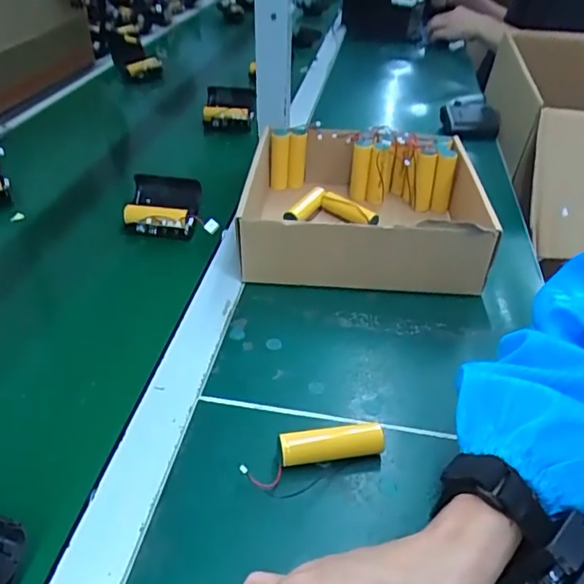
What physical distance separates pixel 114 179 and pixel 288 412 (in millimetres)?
735

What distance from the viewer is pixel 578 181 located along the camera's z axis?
617mm

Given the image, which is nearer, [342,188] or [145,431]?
[145,431]

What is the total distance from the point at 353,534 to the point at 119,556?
146mm

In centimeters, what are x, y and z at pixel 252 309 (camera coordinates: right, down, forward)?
(-3.7, 1.7, 50.6)

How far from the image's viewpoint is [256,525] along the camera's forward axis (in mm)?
352

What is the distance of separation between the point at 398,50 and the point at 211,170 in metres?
0.554

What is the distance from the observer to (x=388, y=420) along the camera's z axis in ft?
1.333

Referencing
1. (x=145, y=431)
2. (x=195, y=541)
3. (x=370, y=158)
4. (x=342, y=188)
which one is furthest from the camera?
(x=342, y=188)

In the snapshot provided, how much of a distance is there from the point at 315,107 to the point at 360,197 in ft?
1.285

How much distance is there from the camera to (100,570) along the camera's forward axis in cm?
31.4

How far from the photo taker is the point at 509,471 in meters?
0.265

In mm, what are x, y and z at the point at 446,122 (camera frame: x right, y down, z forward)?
(241, -263, 837)

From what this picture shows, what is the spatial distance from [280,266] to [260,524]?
0.238 metres

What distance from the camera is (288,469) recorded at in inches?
14.40

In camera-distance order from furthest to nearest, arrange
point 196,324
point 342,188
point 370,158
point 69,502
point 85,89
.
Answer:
point 85,89, point 69,502, point 342,188, point 370,158, point 196,324

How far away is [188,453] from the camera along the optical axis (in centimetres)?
38.5

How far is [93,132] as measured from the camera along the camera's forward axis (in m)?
1.239

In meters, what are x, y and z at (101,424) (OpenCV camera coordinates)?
(-0.293, 0.203, 0.825)

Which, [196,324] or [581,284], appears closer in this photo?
[581,284]

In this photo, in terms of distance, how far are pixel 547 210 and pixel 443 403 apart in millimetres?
321

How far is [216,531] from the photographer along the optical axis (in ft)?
1.145

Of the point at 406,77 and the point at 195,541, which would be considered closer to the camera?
the point at 195,541
